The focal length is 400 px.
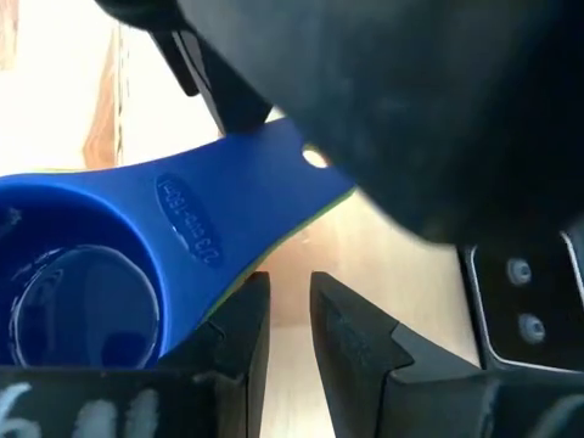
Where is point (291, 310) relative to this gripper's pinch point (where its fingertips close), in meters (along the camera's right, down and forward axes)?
(-0.001, 0.016, 0.044)

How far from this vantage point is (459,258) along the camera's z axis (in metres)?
0.167

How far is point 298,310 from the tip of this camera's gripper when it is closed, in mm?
47

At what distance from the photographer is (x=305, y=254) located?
0.160 meters

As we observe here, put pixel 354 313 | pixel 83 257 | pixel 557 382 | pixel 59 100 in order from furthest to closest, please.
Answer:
pixel 59 100, pixel 83 257, pixel 354 313, pixel 557 382

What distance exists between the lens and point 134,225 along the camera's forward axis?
9.0 centimetres

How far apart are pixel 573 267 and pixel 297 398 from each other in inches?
3.86

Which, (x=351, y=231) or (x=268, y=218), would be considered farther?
(x=351, y=231)

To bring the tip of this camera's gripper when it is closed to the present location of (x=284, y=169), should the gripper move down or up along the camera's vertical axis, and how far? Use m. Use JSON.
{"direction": "up", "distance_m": 0.034}

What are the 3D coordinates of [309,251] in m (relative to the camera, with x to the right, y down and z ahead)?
(0.007, 0.013, 0.161)

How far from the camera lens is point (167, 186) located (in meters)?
0.097

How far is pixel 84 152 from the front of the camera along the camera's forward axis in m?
0.160

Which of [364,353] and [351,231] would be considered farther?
[351,231]

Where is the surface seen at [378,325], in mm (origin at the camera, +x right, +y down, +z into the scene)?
(16, 20, 75)

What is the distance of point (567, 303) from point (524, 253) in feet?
0.061

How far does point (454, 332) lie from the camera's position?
160mm

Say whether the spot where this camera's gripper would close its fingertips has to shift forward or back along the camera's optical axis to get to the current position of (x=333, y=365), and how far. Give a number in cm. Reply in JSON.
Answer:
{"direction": "back", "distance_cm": 2.5}

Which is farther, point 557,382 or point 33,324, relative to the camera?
point 33,324

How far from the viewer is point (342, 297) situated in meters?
0.089

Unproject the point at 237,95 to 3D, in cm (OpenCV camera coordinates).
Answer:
(-1.4, -3.2, 10.2)

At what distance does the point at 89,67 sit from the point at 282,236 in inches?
5.14

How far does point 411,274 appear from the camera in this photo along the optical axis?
164mm

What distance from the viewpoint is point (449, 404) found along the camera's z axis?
0.151 ft

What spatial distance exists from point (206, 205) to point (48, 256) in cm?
6.6

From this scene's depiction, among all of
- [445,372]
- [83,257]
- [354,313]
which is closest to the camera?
[445,372]

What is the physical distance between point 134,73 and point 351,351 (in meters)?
0.155

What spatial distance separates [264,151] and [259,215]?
0.021 metres
